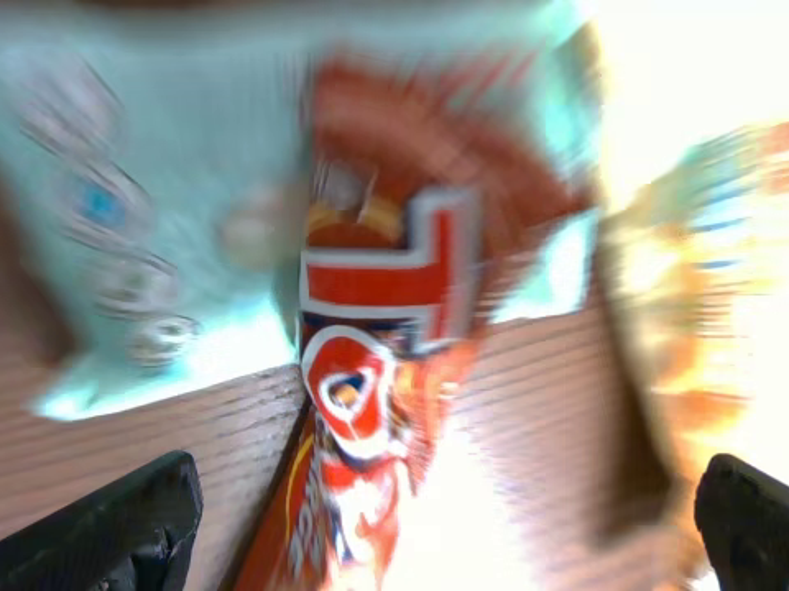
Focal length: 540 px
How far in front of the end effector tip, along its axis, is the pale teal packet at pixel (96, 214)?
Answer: 3 centimetres
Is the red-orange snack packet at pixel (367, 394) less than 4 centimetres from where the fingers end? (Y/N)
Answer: Y
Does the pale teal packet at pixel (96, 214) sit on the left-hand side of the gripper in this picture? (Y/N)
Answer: Y
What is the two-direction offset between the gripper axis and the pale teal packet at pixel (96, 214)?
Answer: left: 7 centimetres, up: 4 centimetres
